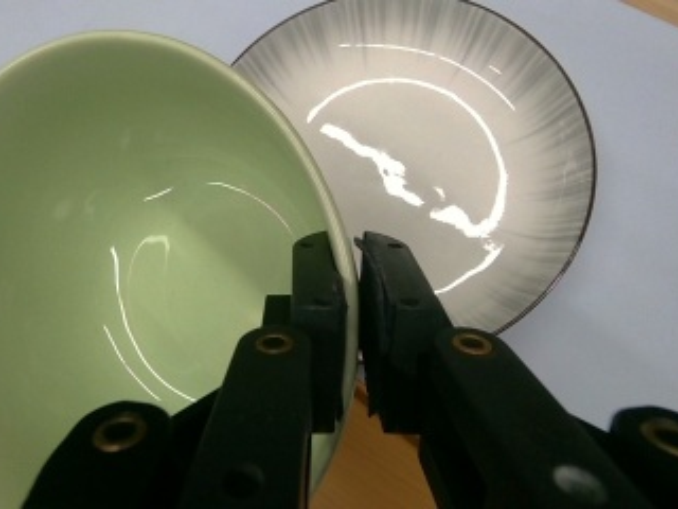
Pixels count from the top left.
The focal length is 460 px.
Locate a green bowl with one point. -> (102, 255)
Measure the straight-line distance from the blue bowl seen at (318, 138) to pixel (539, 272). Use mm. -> I can't answer that: there isn't a blue bowl in the photo.
Tell me the distance between the camera and pixel (666, 62). Use mm. -> 241 mm
